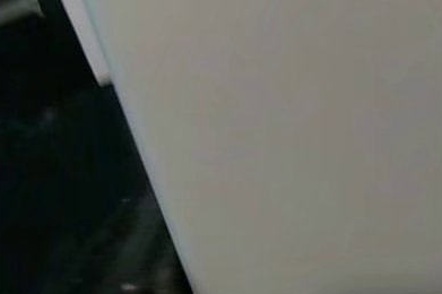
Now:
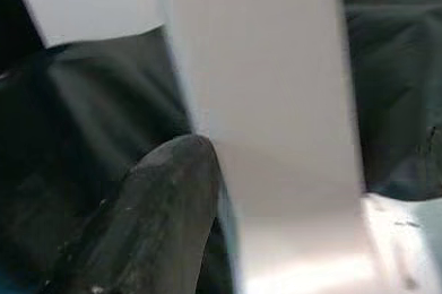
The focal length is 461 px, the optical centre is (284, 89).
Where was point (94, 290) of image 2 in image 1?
on the gripper
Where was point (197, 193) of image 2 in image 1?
on the gripper
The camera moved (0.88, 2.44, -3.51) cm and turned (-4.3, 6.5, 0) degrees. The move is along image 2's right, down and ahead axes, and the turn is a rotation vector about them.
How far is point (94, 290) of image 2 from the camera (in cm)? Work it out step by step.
Same point in image 1: it moves with the camera, so can't triangulate
Estimated depth ≈ 5.6 cm
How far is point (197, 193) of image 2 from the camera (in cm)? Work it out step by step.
Same point in image 1: it moves with the camera, so can't triangulate
Estimated depth ≈ 8.4 cm
